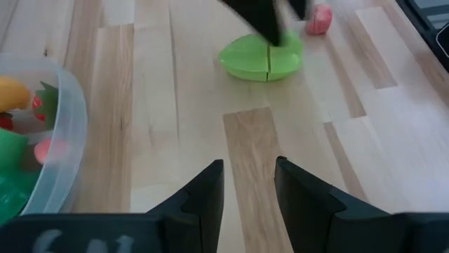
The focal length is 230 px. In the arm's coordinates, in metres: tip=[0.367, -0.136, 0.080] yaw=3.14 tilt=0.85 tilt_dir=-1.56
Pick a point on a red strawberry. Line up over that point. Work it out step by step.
Red strawberry: pixel (36, 100)
Spot straight below the gripper: (241, 203)
Offset right in the image ≈ -0.170 m
Offset up in the image ≈ 0.076 m
Image right, in the arm's axes = (cos(yaw), sin(yaw)) = (cos(3.14), sin(3.14)) = (-1.000, 0.002)
Image up, in the arm's axes = (-sin(yaw), cos(yaw)) = (-0.002, -1.000)
Move = offset right × image right + offset up × image up = -0.170 × (-1.000, 0.002) + 0.076 × (-0.002, -1.000) = (0.170, -0.076) m
Goal = tip + move = (0.367, -0.136) + (0.170, -0.076) = (0.537, -0.212) m
Length of the move = √(0.170² + (-0.076)²) = 0.186 m
Lined up already (within 0.02 m)? 0.186 ≥ 0.02, so no
